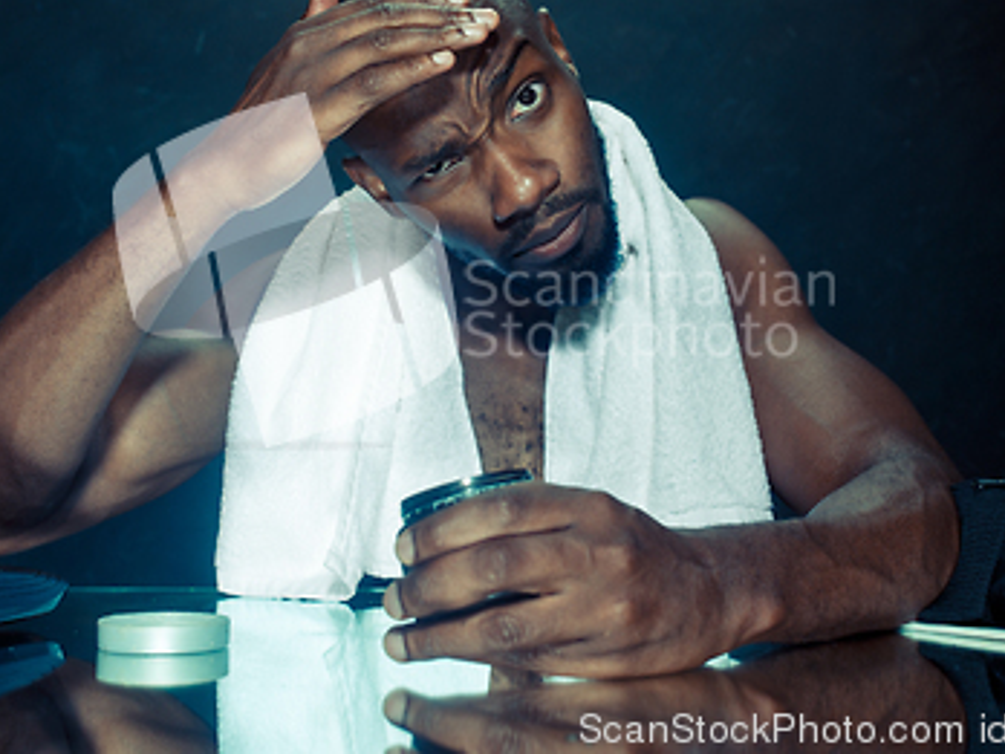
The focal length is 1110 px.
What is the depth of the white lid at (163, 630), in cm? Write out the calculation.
Endpoints: (97, 632), (229, 632)
Actual span: about 8.1 cm
Span in the image = 229 - 97 = 132 px
Depth = focal length * actual span / span in the image = 1110 * 8.1 / 132 = 68.1 cm
